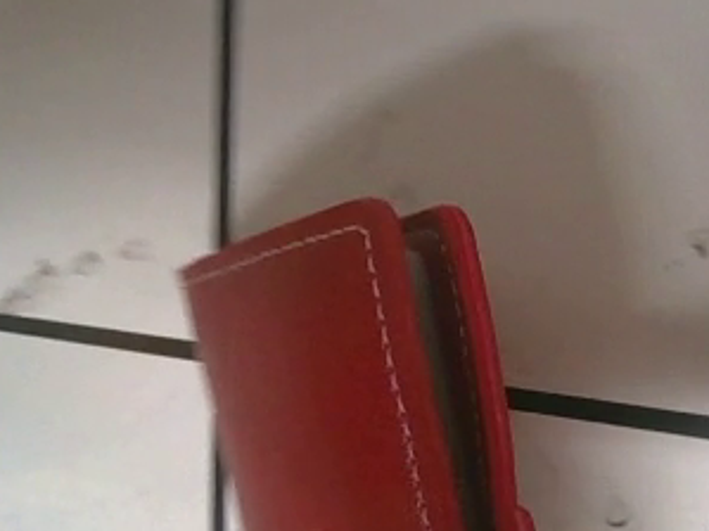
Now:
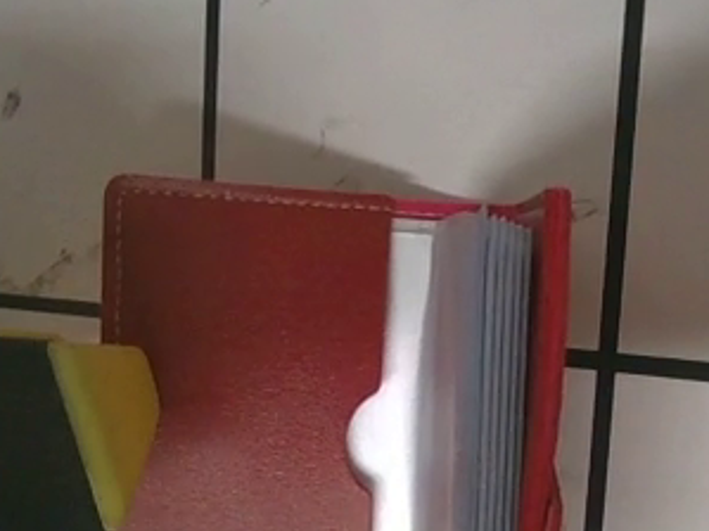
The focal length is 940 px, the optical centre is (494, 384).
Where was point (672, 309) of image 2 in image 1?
out of view
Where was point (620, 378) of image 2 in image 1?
out of view
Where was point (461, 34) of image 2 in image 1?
[558, 9]
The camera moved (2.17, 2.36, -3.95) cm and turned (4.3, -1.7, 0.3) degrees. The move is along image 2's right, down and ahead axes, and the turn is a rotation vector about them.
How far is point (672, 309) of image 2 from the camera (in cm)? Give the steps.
In image 1: out of view, so can't triangulate
Estimated depth ≈ 18.5 cm
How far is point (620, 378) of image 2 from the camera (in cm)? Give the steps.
In image 1: out of view, so can't triangulate
Estimated depth ≈ 19.0 cm
